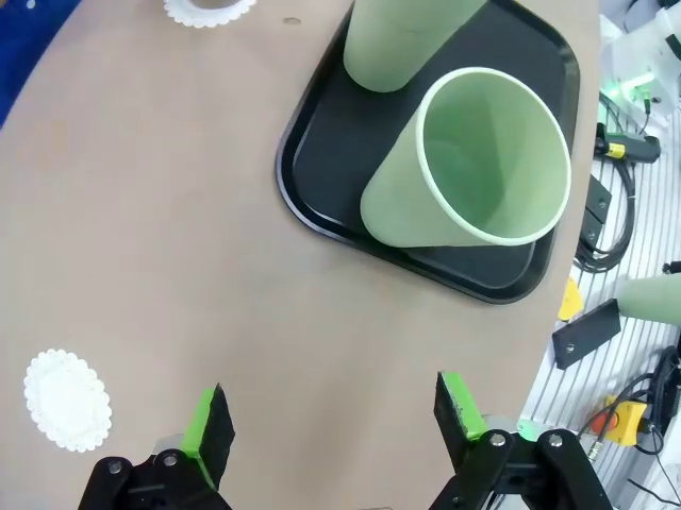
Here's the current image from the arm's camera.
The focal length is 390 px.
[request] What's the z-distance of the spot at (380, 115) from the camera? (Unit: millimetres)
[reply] About 318 mm from the camera.
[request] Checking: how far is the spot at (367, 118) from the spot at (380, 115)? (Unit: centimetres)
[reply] Around 1.2 cm.
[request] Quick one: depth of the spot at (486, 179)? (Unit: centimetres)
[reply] 23.5 cm or so.
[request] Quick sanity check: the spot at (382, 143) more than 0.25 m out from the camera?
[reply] yes
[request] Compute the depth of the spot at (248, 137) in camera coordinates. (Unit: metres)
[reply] That's 0.300 m.
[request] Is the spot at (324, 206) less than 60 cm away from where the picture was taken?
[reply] yes
